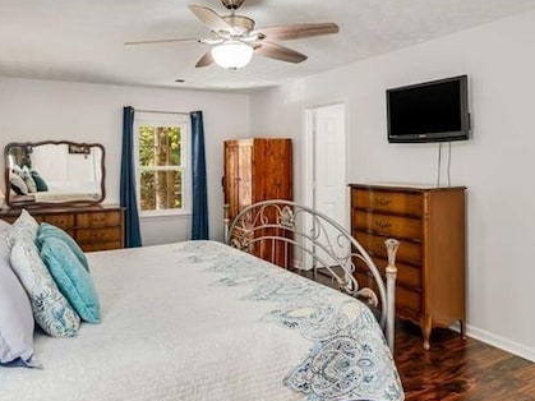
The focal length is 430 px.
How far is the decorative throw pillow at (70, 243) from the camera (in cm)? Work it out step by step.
Endpoints: (39, 223), (88, 269)
Actual size ≈ 37.3 cm
Size in the image = √((88 - 39)² + (269 - 223)²) = 67 px
Depth = focal length × actual size / size in the image = 430 × 37.3 / 67 = 239.4 cm
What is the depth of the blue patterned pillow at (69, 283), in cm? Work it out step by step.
Endpoints: (51, 236), (99, 323)
Actual size ≈ 43.5 cm
Size in the image = √((99 - 51)² + (323 - 236)²) = 99 px
Depth = focal length × actual size / size in the image = 430 × 43.5 / 99 = 188.9 cm
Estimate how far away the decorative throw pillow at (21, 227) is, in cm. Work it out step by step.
Endpoints: (25, 209), (10, 246)
Actual size ≈ 19.8 cm
Size in the image = √((25 - 10)² + (246 - 209)²) = 40 px
Depth = focal length × actual size / size in the image = 430 × 19.8 / 40 = 212.8 cm
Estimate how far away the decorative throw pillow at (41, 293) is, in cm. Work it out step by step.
Endpoints: (13, 240), (71, 337)
Actual size ≈ 45.5 cm
Size in the image = √((71 - 13)² + (337 - 240)²) = 113 px
Depth = focal length × actual size / size in the image = 430 × 45.5 / 113 = 173.1 cm
